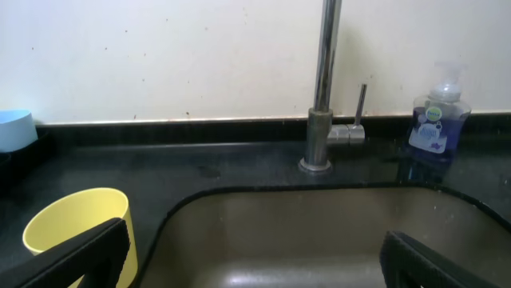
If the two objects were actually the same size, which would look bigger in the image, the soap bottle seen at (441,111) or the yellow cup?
the yellow cup

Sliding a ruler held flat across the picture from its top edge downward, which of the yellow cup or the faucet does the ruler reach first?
the faucet

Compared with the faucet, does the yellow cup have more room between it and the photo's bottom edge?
no

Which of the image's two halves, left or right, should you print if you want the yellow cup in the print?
left

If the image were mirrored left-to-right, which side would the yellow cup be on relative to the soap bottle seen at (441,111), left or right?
right

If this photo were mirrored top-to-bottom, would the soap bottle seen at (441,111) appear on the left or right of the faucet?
right

